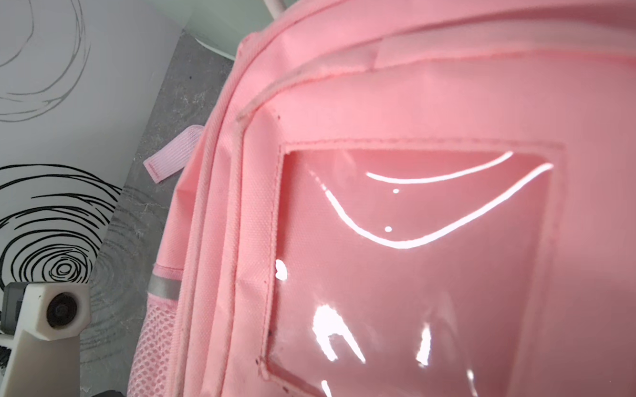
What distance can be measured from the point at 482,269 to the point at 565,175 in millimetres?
23

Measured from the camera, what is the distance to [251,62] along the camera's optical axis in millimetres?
122

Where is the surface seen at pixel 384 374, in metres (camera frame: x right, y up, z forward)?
(0.017, -0.044, 0.086)

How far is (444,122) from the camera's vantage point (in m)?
0.080

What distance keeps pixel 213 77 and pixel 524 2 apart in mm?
306

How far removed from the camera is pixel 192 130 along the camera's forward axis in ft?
1.053

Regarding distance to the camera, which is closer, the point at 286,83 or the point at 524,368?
the point at 524,368

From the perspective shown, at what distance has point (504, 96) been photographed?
74 mm

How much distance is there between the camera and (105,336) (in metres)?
0.327

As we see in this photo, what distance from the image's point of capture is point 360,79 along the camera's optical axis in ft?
0.294

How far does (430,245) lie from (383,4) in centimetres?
6.0

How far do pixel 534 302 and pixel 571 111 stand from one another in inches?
1.36

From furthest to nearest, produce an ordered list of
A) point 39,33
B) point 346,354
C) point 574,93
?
1. point 39,33
2. point 346,354
3. point 574,93

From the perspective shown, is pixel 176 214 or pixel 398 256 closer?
pixel 398 256

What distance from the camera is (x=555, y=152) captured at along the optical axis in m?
0.071

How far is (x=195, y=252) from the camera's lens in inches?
4.97

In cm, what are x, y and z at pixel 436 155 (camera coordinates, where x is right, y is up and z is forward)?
(2.7, 0.9, 8.2)

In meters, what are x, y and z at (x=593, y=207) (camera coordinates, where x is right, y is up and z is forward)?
(0.049, -0.002, 0.067)

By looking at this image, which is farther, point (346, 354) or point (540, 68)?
point (346, 354)

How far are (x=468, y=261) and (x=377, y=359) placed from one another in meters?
0.034

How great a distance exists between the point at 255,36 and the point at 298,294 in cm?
9.0

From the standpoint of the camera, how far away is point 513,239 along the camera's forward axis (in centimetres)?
7.4

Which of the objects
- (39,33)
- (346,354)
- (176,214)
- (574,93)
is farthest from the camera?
(39,33)
